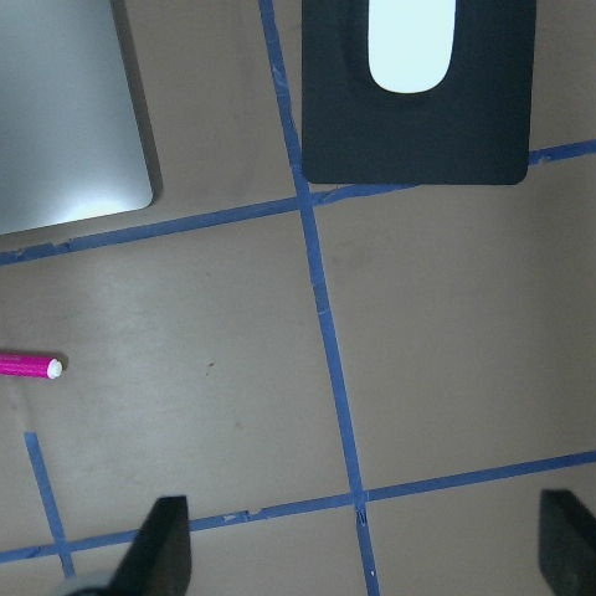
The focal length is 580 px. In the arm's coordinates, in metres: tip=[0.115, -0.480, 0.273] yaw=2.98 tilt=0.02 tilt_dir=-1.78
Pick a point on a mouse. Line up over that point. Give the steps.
Mouse: pixel (414, 44)
Spot straight below the gripper: (334, 338)
Error right in the image ~ 0.057 m
Error up in the image ~ 0.206 m
Image right, in the arm's axes = (cos(yaw), sin(yaw)) = (cos(2.98), sin(2.98)) = (-0.987, 0.161)
Image up, in the arm's axes = (-sin(yaw), cos(yaw)) = (-0.161, -0.987)
Move = error right * image right + error up * image up = 0.057 * (-0.987, 0.161) + 0.206 * (-0.161, -0.987) = (-0.089, -0.194) m
Goal = tip + move = (0.115, -0.480) + (-0.089, -0.194) = (0.026, -0.674) m
Distance to move = sqrt((-0.089)**2 + (-0.194)**2) = 0.213 m
Already lined up (within 0.02 m)? 0.213 >= 0.02, so no
